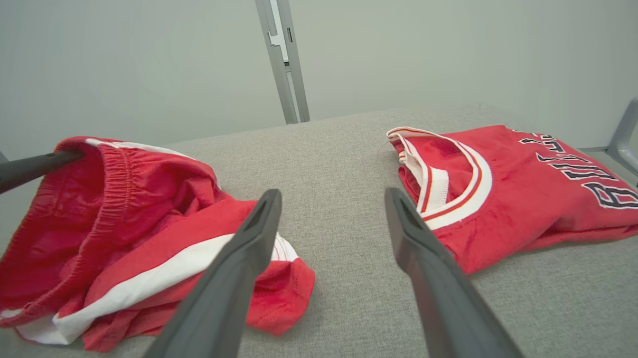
Operator: Find the distance between point 57,102 and the camera.
(A) 1.350 metres (B) 0.748 metres
Robot: (B) 0.748 metres
Operator: Ranking point 73,284 and point 409,350 by distance from the camera, which comes out farther?
(A) point 409,350 (B) point 73,284
Robot: (B) point 73,284
Operator: Point 349,21 and point 581,263: which of them is farther from the lens?
(A) point 349,21 (B) point 581,263
Robot: (A) point 349,21
Operator: What's the as-the-crow-flies distance from point 57,102 to point 409,350?
(A) 1.075 metres (B) 2.320 metres
Robot: (A) 1.075 metres
Operator: Quick one: depth of point 84,171?
(A) 0.518 metres (B) 1.104 metres (C) 2.352 metres (D) 0.243 metres
Robot: (D) 0.243 metres
Operator: Please report the distance between the lens and point 53,313.
(A) 0.099 metres (B) 0.203 metres
Robot: (B) 0.203 metres
Operator: Find the real distance, not the image one, between point 73,284 and point 581,263.
(A) 0.402 metres (B) 0.803 metres (C) 1.603 metres (D) 0.201 metres
Robot: (A) 0.402 metres
